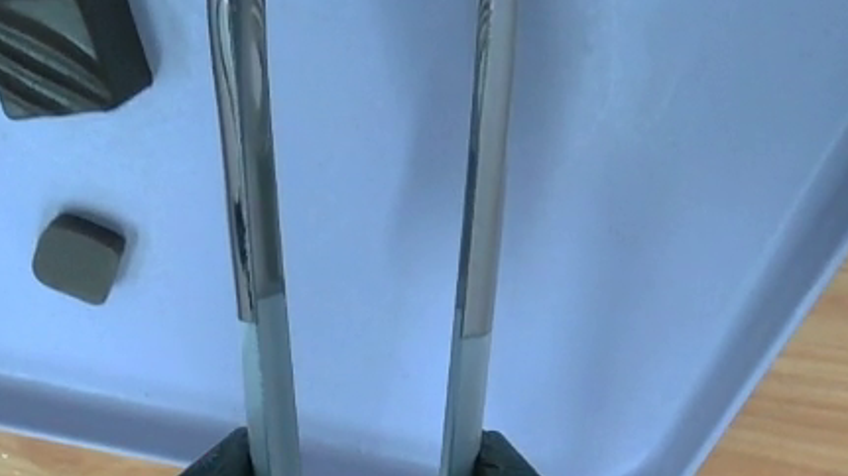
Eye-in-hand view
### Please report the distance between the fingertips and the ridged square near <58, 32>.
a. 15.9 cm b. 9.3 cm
b.

